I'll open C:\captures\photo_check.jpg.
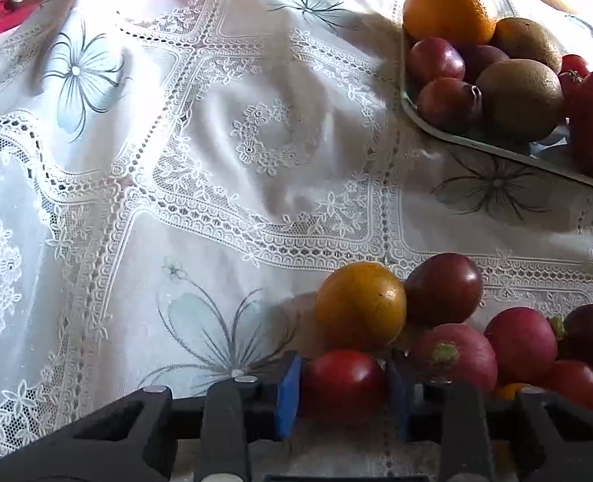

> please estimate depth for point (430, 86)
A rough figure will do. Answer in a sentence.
It's about 21 centimetres away.
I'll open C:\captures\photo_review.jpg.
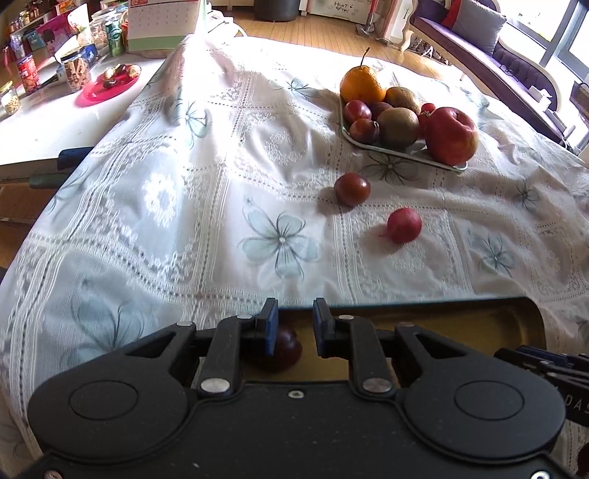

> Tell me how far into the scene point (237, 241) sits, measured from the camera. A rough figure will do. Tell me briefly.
22 centimetres, roughly.
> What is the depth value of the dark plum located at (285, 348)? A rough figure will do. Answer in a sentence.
It's roughly 18 centimetres from the lens.
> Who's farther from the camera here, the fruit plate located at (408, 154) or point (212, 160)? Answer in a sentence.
The farther one is the fruit plate located at (408, 154).
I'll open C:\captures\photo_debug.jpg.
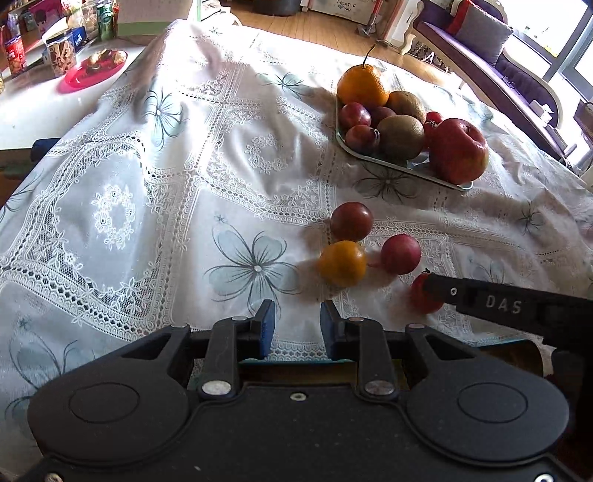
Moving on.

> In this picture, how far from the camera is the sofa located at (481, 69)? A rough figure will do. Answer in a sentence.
It's roughly 105 centimetres from the lens.
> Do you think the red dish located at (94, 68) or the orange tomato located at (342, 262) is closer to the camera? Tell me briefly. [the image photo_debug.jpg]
The orange tomato, I think.
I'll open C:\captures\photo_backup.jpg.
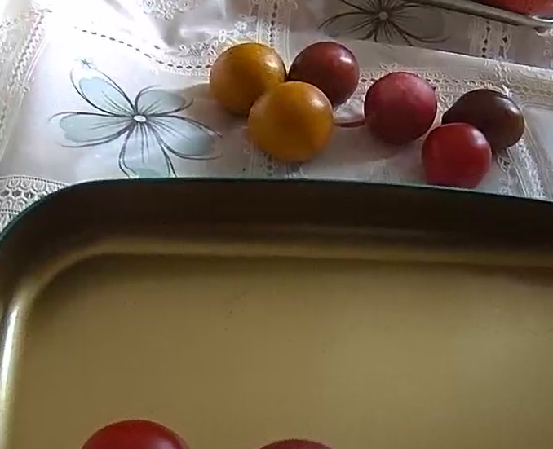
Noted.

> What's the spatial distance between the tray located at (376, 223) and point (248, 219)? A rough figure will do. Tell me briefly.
approx 5 centimetres
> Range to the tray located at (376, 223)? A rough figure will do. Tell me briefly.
Approximately 23 centimetres.
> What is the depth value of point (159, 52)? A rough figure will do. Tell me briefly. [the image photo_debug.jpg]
Roughly 25 centimetres.
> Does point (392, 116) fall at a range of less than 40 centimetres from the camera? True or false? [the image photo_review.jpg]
True.
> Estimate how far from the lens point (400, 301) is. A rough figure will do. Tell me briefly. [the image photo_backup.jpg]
Close to 23 centimetres.
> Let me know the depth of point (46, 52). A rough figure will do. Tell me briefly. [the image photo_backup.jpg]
Depth: 28 centimetres.
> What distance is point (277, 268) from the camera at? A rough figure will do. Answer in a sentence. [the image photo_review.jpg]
Point (277, 268) sits about 23 centimetres away.
